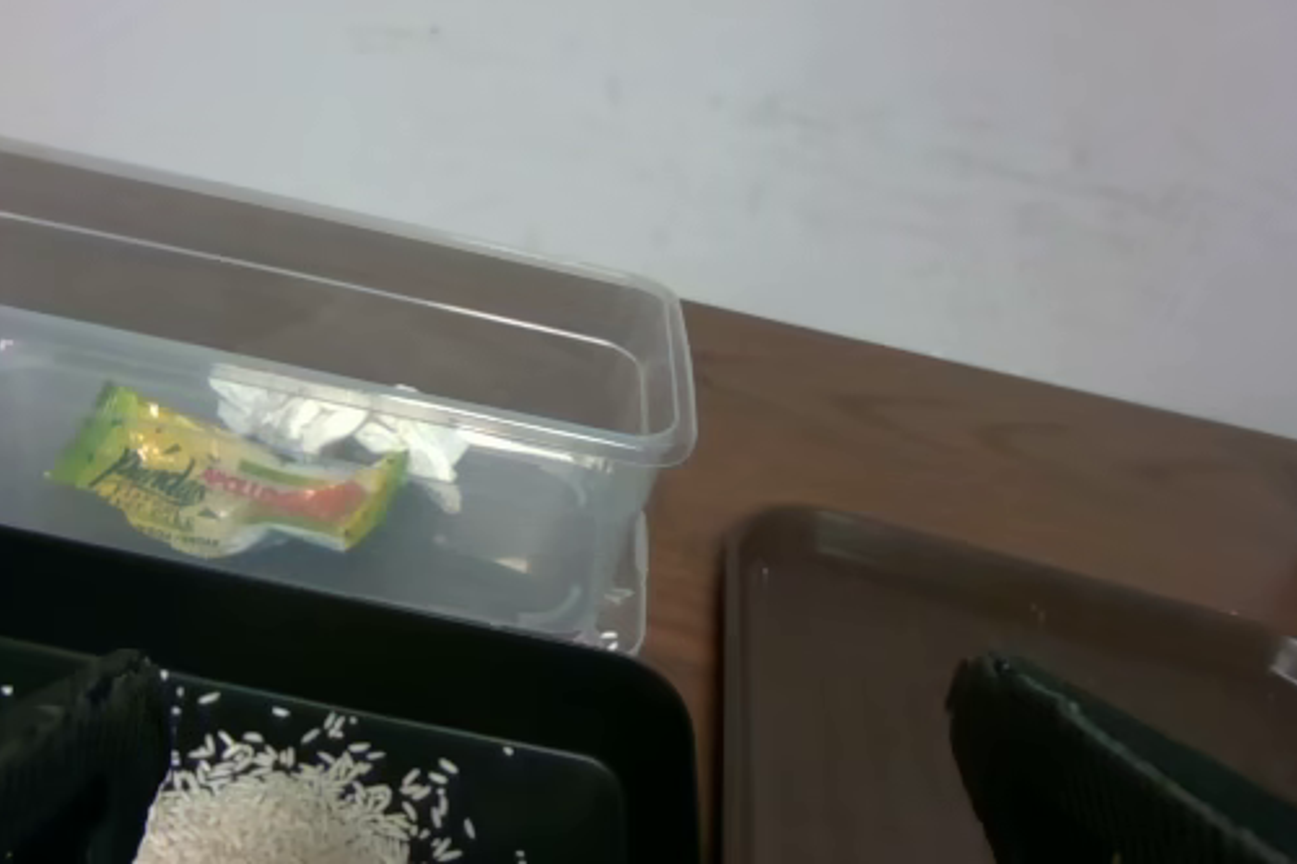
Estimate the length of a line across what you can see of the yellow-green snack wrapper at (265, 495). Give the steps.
Real span: about 10.3 cm
Edges: (66, 449), (377, 522)
Span in pixels = sqrt((377 - 66)^2 + (522 - 449)^2) = 319 px
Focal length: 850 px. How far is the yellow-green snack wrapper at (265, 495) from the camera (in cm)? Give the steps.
Distance from the camera = focal length * real span / span in pixels = 850 * 10.3 / 319 = 27.4 cm
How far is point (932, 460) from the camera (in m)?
0.490
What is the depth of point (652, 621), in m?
0.335
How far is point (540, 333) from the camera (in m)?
0.373
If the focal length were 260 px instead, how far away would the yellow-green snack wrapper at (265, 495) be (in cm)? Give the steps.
Distance from the camera = focal length * real span / span in pixels = 260 * 10.3 / 319 = 8.4 cm
